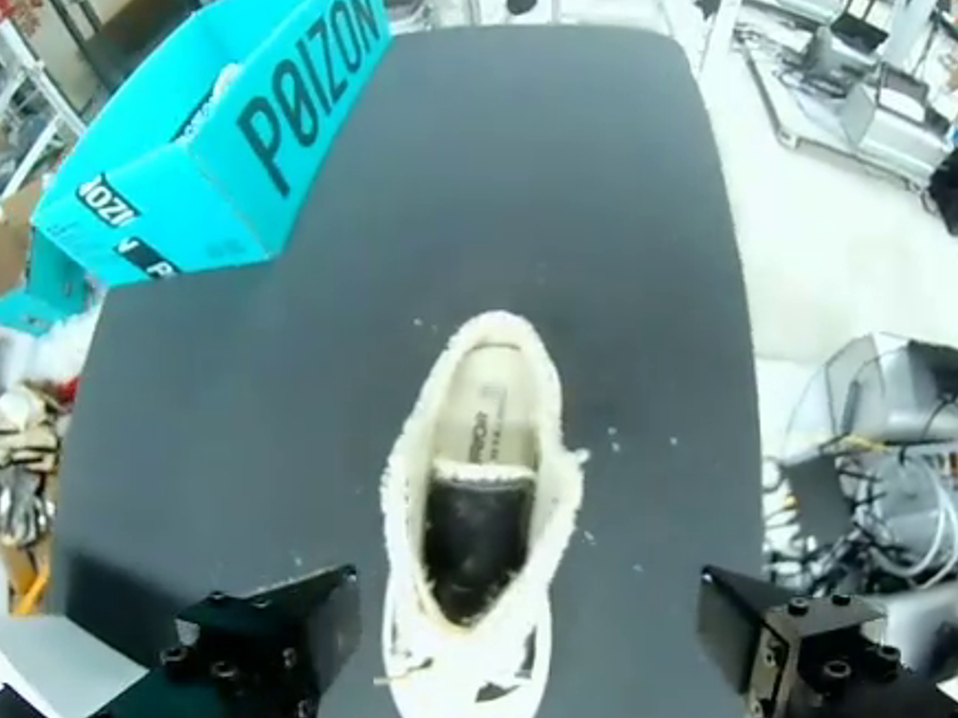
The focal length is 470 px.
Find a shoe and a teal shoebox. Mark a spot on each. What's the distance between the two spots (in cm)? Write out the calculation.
Shoe: at (482, 479), depth ~ 21.9 cm
Teal shoebox: at (190, 176), depth ~ 23.3 cm
Difference in the image plane ~ 30.6 cm
Depth difference = 23.3 - 21.9 = 1.4 cm
Total distance = sqrt(difference in the image plane**2 + depth difference**2) = sqrt(30.6**2 + 1.4**2) = 30.6 cm
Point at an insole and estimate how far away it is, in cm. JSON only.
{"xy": [486, 413], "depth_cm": 28.5}
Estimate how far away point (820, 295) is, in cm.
115.4
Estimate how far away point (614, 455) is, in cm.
30.0
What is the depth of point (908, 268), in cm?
120.4
